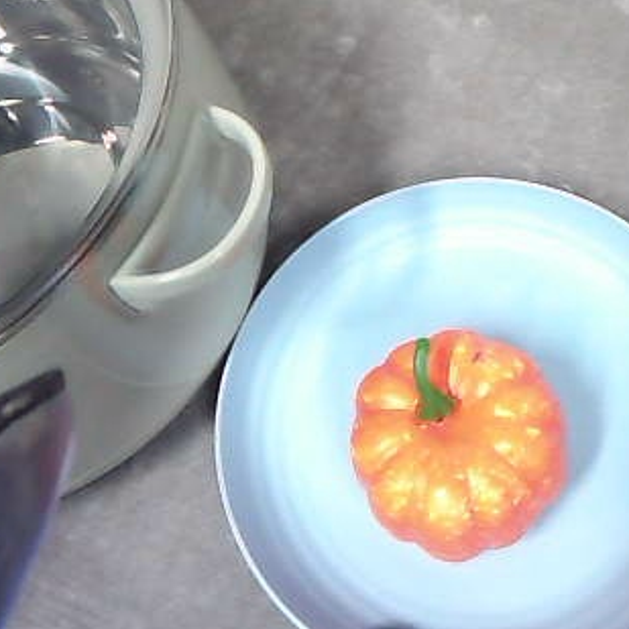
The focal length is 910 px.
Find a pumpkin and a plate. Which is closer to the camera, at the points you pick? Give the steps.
Pumpkin: pixel (456, 440), depth: about 31.5 cm
Plate: pixel (568, 261), depth: about 38.9 cm
Comparison: 31.5 < 38.9
Closer: pumpkin
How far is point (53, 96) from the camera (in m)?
0.416
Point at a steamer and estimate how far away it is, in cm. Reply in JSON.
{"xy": [172, 283], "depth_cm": 28.8}
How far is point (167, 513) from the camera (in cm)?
37.5
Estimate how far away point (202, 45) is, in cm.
33.6
